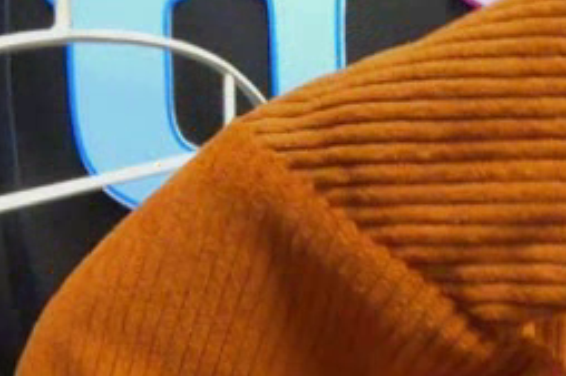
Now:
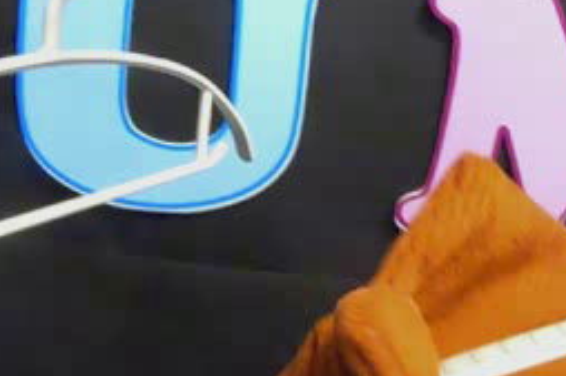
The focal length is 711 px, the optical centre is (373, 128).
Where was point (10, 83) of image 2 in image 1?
[60, 103]
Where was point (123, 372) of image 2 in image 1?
out of view
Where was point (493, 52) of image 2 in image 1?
hidden
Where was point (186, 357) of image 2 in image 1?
hidden
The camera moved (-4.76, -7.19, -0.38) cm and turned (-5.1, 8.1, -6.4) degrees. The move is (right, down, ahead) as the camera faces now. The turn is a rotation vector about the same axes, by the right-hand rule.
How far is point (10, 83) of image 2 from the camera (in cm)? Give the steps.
Same point in image 1: (60, 103)
Lens distortion: too large to triangulate
Depth ≈ 64.4 cm
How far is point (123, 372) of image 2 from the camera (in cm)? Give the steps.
Same point in image 1: out of view, so can't triangulate
Depth ≈ 73.6 cm
